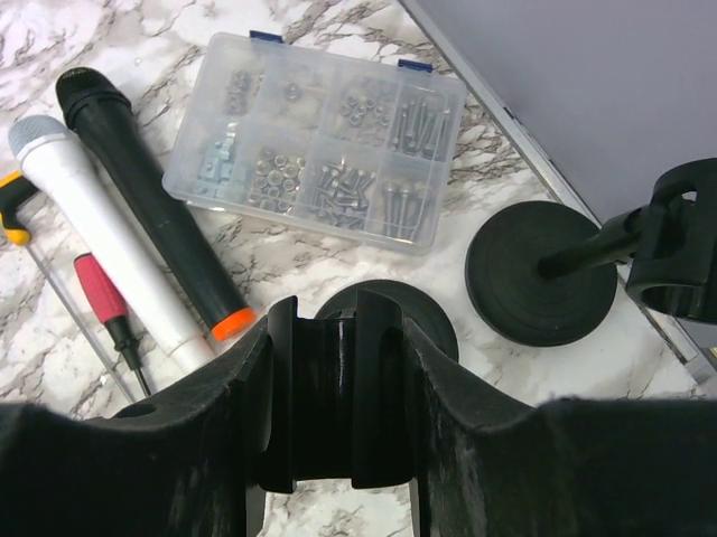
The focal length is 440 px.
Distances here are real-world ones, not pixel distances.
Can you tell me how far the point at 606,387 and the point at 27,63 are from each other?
0.556 m

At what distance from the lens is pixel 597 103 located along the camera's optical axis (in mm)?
317

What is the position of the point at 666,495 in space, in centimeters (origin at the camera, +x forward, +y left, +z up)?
(3.0, -2.1, -1.5)

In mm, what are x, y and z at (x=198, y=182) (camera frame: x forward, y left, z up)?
(338, 126, 69)

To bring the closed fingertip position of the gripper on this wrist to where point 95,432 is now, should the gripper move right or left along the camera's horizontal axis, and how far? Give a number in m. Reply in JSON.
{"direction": "left", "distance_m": 0.022}

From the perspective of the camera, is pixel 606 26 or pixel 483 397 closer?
pixel 483 397

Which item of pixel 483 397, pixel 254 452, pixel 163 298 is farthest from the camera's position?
pixel 163 298

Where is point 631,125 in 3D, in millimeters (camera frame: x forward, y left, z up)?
(302, -187, 102)

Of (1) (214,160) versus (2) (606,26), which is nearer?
(2) (606,26)

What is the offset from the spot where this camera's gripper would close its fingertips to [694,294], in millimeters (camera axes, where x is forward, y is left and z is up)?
(2, -122, 11)

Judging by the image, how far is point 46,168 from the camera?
0.321m

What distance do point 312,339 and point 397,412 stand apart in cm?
3.2

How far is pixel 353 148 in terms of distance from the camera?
327mm

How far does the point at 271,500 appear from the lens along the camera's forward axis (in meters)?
0.318

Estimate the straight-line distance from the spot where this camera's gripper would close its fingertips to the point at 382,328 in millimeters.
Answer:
24

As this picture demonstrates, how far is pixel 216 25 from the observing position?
1.271 ft

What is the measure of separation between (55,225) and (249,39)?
0.219 meters

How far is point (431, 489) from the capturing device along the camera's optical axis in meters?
0.096

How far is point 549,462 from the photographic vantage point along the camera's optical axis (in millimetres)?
42

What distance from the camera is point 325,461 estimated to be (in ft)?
0.383

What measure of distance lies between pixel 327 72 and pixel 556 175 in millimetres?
213

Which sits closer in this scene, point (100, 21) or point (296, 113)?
point (296, 113)

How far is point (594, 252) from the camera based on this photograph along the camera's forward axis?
226 mm

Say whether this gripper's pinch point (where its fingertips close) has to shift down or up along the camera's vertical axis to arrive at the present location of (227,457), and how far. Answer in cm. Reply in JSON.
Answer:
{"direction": "down", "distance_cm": 1.8}

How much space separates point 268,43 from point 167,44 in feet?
0.378

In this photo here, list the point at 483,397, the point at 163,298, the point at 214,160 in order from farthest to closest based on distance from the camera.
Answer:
the point at 214,160 > the point at 163,298 > the point at 483,397

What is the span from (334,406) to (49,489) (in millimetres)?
81
